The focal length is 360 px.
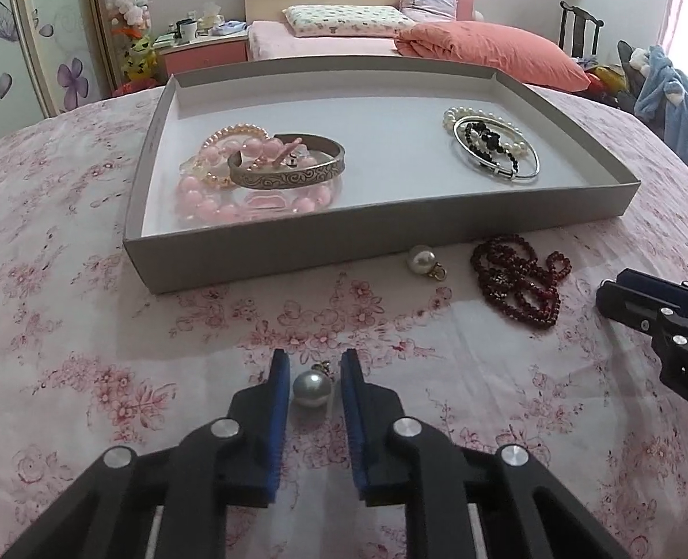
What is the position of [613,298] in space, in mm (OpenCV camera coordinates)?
(140, 10, 144)

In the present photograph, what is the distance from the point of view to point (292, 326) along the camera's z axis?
0.14m

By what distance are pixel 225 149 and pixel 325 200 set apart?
75mm

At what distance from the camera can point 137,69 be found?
1437 mm

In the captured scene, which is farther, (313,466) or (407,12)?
(407,12)

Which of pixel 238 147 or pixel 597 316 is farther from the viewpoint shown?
pixel 238 147

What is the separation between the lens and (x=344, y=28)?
4.586 feet

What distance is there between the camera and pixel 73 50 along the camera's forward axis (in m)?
1.03

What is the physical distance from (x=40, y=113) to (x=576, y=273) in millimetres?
1620

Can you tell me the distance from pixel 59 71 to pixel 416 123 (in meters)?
1.63

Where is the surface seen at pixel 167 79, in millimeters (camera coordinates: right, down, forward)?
(-926, -1078, 1503)

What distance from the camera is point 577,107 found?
1.230 ft

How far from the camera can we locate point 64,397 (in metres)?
0.10

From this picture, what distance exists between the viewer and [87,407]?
104 millimetres

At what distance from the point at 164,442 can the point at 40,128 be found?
1.257 ft

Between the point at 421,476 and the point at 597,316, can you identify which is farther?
the point at 597,316

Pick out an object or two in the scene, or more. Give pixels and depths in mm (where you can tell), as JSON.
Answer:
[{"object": "desk", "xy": [29, 361], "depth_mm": 110}, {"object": "pearl earring", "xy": [312, 390], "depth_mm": 116}, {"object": "engraved cuff", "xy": [288, 177], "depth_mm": 169}, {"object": "grey tray", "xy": [374, 240], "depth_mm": 151}, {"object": "pink bead bracelets", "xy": [224, 200]}, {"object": "dark red bead strand", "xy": [518, 286]}]

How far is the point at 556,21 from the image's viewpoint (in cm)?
192.9
